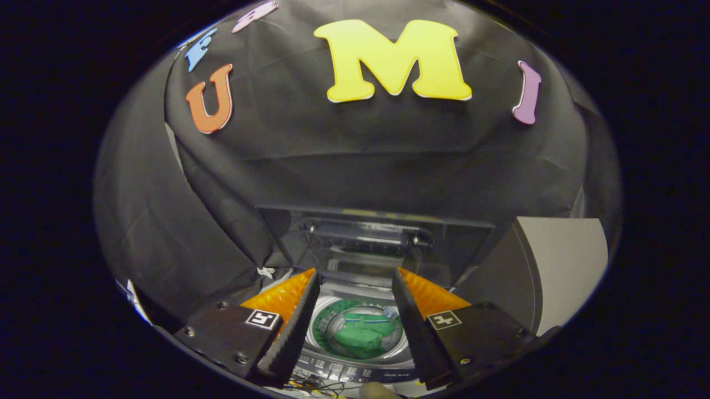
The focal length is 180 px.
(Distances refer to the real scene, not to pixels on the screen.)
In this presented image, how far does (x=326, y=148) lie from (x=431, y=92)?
1.105 feet

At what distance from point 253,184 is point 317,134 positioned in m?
0.360

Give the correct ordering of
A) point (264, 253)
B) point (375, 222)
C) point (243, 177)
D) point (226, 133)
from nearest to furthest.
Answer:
point (375, 222)
point (226, 133)
point (243, 177)
point (264, 253)

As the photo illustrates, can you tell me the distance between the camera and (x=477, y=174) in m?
0.461

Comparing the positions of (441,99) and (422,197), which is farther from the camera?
(422,197)

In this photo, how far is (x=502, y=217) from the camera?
1.671 ft

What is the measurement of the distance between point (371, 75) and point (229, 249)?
1.122 m

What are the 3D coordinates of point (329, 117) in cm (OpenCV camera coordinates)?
(-8.1, -25.7, 42.1)

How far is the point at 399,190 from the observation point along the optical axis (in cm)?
54.4

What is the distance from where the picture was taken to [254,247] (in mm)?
890

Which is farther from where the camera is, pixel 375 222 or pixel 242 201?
pixel 242 201

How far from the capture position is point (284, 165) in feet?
1.764

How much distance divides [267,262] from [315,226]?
986mm

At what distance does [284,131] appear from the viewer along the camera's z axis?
1.507ft

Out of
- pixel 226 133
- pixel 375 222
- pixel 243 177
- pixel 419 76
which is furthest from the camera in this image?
pixel 243 177

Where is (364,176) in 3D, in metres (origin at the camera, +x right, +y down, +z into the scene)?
(0.012, -0.086, 0.531)

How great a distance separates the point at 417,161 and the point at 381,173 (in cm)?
11.1

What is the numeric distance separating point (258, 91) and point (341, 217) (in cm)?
51.5

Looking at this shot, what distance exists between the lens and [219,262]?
73.5 cm

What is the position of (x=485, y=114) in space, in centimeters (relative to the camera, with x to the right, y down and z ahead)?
(34.3, -27.2, 33.9)

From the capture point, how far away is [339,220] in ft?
0.765

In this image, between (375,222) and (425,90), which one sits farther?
(425,90)

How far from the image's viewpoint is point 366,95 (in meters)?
0.367
